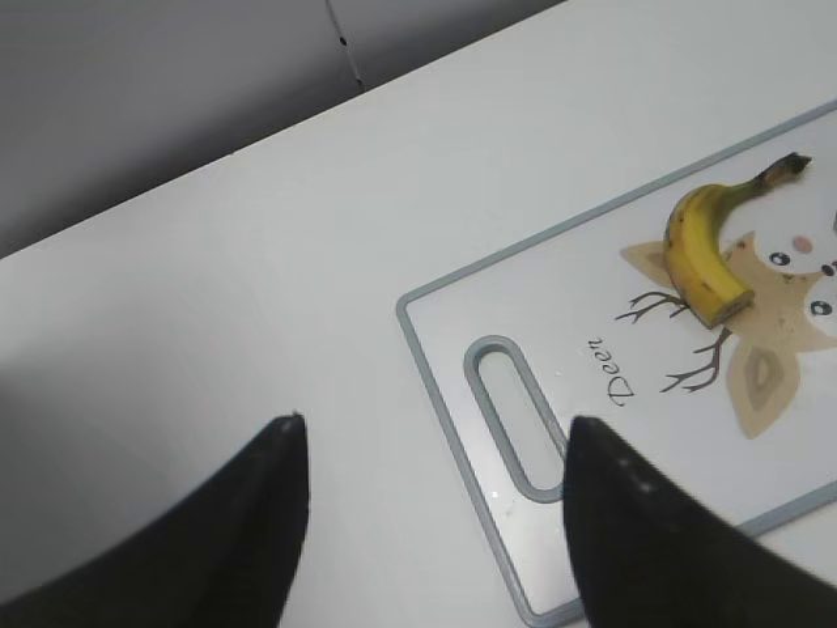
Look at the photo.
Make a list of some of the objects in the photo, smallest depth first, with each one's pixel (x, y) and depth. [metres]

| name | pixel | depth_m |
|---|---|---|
| white cutting board | [761, 437] | 0.369 |
| yellow banana | [695, 264] | 0.392 |

